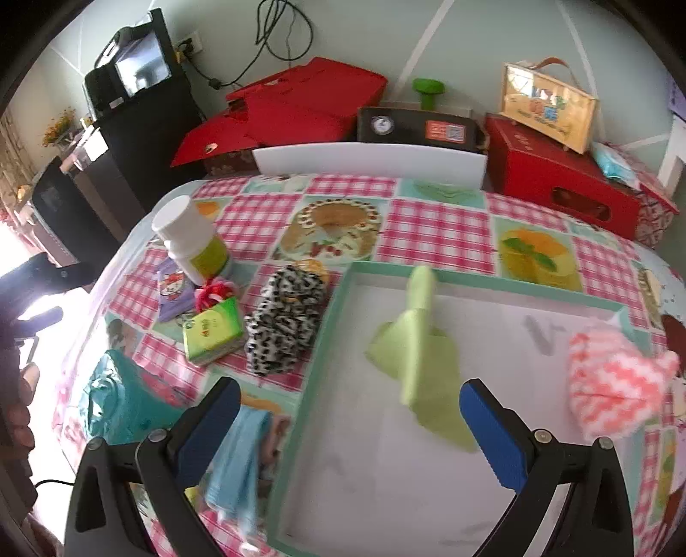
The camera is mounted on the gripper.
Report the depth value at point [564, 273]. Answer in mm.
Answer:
217
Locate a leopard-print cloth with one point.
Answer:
[283, 330]
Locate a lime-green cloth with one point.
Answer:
[422, 364]
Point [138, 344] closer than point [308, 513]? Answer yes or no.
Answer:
No
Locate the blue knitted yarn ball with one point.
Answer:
Not in the image
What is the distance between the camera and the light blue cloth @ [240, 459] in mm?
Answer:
129
